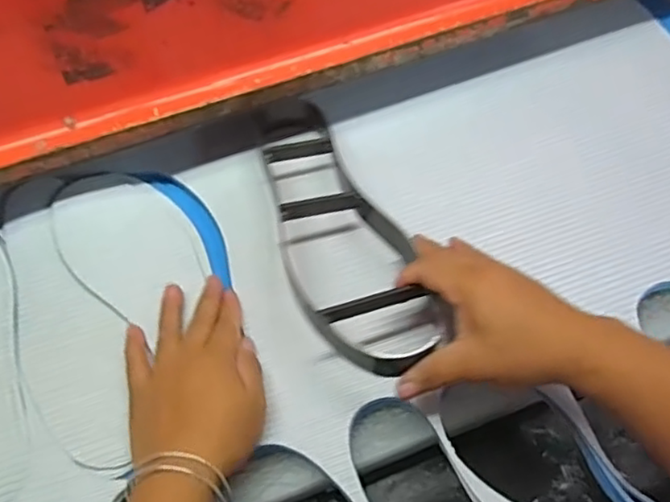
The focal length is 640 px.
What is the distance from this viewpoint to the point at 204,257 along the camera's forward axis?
531 millimetres

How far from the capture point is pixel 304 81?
53.6 cm

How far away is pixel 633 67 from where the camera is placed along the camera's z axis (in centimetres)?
61.7

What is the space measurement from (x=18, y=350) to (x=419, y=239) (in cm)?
31.8

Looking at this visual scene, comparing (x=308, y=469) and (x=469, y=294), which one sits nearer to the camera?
(x=469, y=294)

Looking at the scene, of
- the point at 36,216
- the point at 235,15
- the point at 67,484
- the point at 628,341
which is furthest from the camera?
the point at 36,216

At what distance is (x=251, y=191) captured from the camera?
55.7 centimetres

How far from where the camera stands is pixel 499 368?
1.267 ft

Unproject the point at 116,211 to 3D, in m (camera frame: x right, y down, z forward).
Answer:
(-0.188, -0.034, 0.549)

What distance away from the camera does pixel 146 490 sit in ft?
1.241

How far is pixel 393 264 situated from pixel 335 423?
0.451 ft

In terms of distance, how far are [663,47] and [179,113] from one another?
1.527 ft

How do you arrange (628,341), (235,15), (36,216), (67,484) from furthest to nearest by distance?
(36,216), (235,15), (67,484), (628,341)

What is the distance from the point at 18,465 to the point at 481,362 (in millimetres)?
322

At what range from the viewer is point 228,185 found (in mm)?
565

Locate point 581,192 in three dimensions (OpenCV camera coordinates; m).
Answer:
(0.231, -0.055, 0.598)

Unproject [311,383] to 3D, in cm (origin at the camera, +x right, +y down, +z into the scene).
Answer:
(-1.7, 9.7, 46.8)

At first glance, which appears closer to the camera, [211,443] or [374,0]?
[211,443]

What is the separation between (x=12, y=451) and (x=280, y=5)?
14.93 inches

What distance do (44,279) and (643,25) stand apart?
60.5cm

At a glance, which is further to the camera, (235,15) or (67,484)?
(235,15)

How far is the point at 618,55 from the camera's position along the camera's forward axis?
62.1cm

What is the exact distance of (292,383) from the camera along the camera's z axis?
0.469 meters
